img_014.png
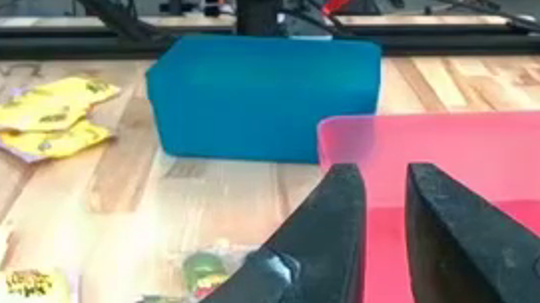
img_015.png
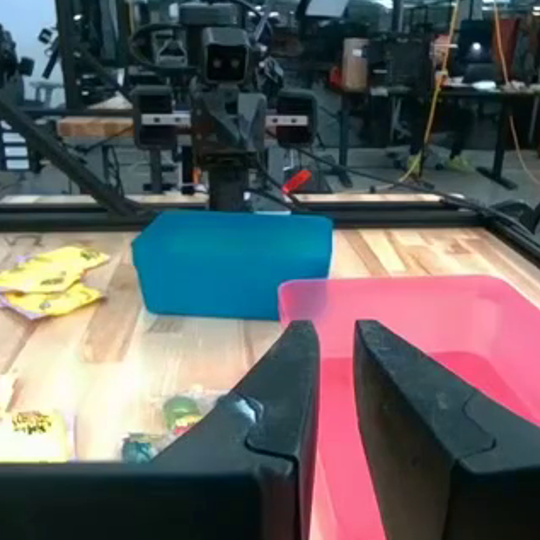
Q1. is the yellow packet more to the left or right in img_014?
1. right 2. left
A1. 2. left

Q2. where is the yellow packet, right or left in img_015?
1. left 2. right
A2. 1. left

